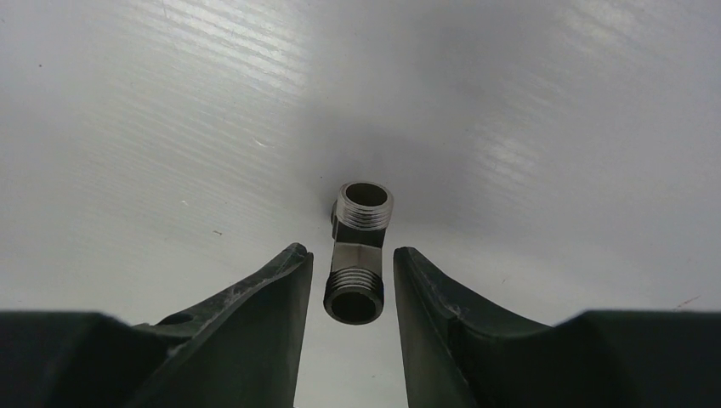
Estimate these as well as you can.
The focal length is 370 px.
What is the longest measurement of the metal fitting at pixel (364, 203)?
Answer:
54 mm
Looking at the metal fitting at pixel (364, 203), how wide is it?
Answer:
17 mm
